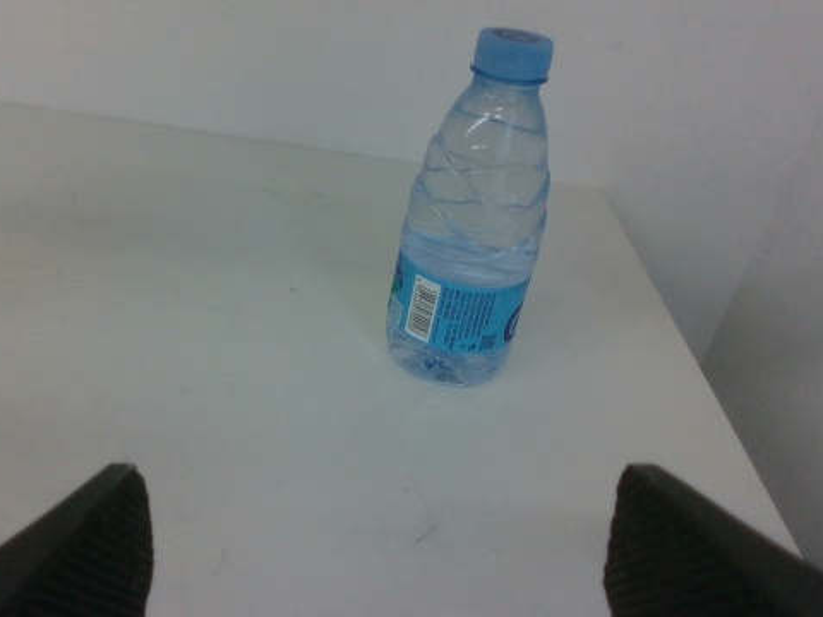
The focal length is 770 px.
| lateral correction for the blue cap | Right. |
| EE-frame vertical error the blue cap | 5.9 centimeters up. |
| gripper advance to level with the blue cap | 22.2 centimeters. |
